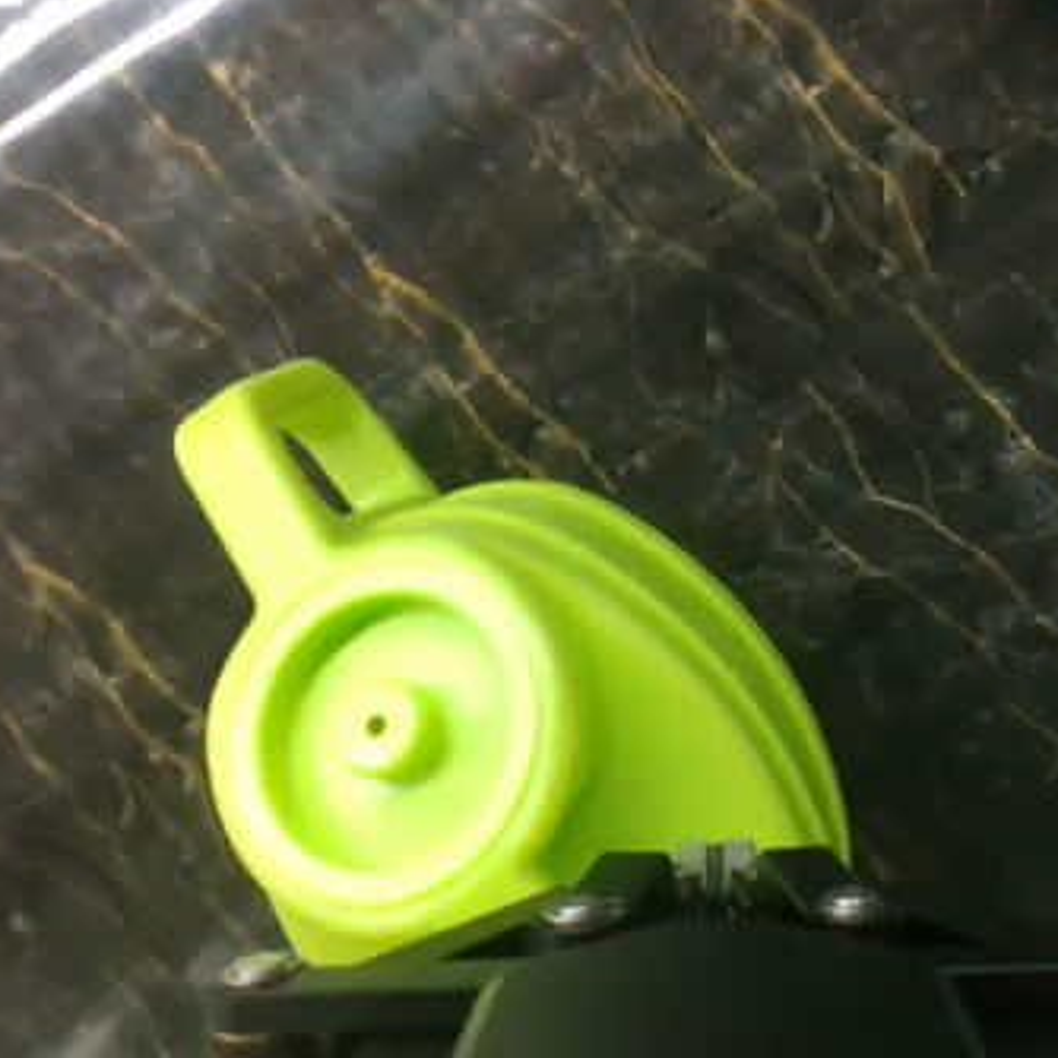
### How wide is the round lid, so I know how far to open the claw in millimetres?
77

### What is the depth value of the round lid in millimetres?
298

